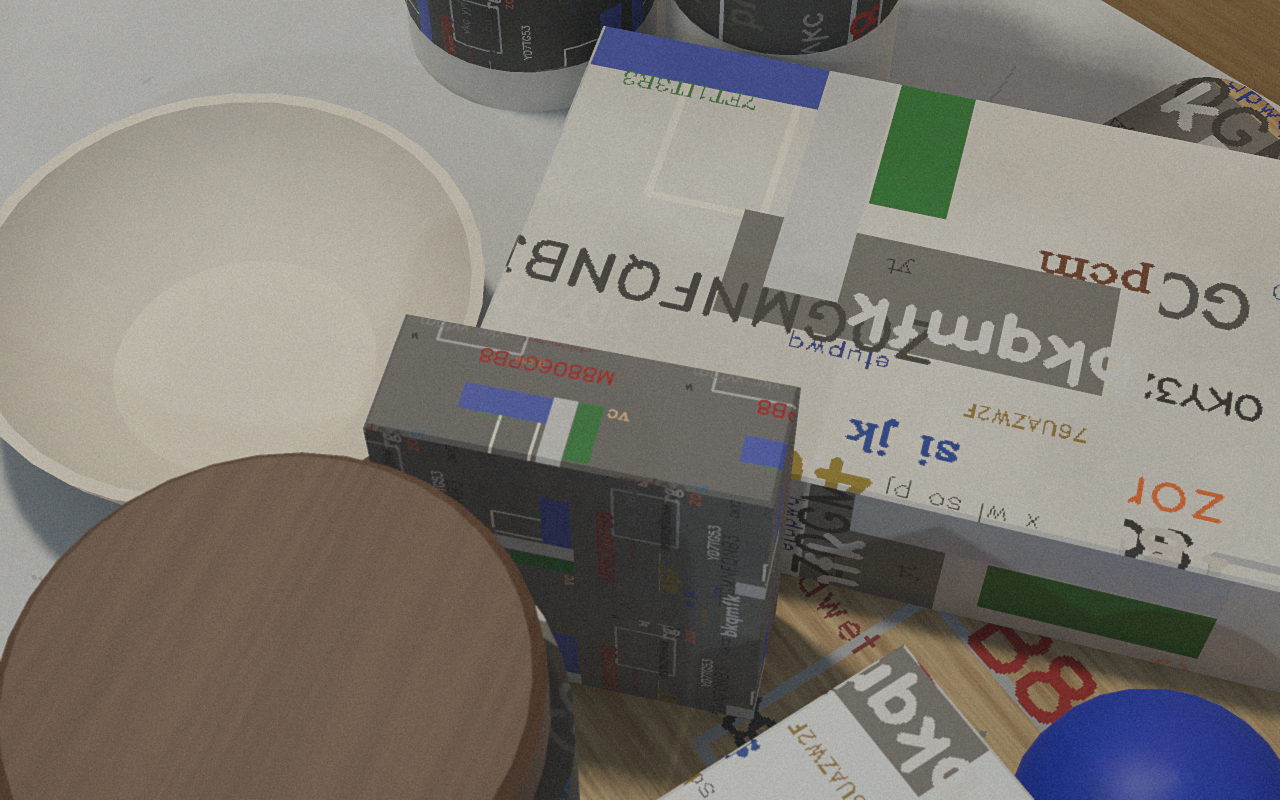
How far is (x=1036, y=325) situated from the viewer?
1.408ft

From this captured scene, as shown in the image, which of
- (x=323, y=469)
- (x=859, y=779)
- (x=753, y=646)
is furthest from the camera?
(x=753, y=646)

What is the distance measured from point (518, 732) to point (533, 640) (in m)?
0.014

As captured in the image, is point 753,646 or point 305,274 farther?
point 305,274

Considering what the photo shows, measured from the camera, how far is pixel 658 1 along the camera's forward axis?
546 mm

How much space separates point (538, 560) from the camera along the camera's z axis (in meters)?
0.384

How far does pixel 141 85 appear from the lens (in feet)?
1.732

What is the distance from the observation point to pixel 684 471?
352mm

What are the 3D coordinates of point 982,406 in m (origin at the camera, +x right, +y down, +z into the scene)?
(0.073, 0.001, 0.417)

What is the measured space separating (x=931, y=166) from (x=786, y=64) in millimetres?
46

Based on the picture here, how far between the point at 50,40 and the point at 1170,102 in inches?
12.00

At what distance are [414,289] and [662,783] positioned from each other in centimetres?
13.6

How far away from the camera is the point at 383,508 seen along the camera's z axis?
288 millimetres

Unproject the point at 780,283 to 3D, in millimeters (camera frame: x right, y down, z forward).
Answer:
(31, -26, 436)

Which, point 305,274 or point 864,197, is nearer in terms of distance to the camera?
point 864,197

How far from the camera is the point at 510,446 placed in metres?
0.355

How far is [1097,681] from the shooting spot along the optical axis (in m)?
0.425

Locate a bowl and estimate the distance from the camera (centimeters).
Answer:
(219, 286), 48.4 centimeters
